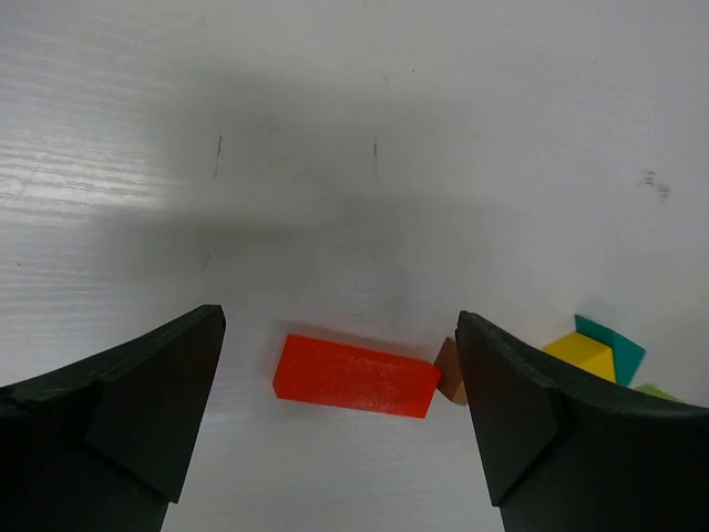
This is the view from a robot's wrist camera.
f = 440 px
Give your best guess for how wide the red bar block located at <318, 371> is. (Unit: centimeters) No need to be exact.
3 centimeters

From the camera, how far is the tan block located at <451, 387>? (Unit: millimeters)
204 millimeters

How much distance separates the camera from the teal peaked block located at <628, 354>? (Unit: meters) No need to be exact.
0.23 meters

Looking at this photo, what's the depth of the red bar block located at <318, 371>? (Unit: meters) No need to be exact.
0.19 meters

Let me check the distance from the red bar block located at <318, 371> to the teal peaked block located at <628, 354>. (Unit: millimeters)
171 millimeters

